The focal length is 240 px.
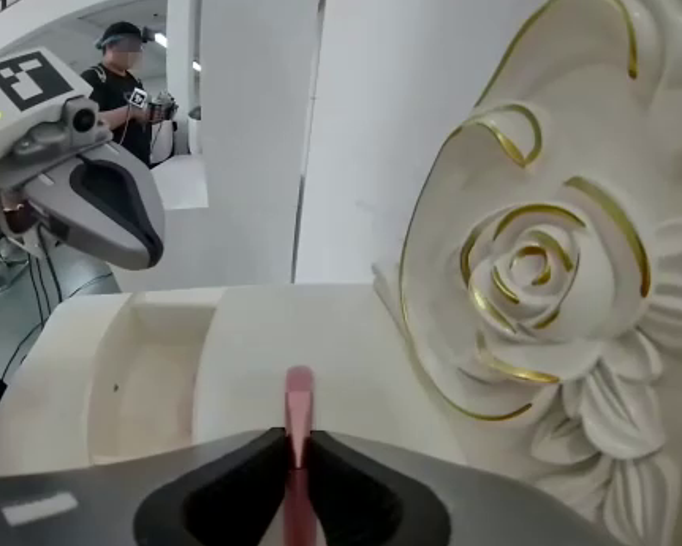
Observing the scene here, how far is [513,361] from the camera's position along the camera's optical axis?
0.07 metres

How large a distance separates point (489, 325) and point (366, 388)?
0.08 m

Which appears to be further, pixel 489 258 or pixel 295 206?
pixel 295 206

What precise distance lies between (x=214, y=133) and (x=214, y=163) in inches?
2.86

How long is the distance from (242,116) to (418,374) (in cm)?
61.6

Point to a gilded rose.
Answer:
[534,276]

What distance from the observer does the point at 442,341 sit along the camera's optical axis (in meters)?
0.12

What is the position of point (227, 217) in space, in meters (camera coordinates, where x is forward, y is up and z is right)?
(0.611, 0.161, -0.304)

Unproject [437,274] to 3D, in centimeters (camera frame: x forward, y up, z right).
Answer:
(13.1, 0.0, 5.3)

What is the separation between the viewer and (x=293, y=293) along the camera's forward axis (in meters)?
0.19

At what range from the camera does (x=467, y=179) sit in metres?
0.11

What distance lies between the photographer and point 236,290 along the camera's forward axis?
177 mm

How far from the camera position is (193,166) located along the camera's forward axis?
3.457ft

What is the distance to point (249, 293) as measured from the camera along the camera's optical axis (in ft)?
0.58

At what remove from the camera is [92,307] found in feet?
0.72

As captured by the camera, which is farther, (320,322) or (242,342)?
(320,322)

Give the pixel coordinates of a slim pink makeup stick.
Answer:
[298,398]

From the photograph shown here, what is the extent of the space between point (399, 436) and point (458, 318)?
66mm
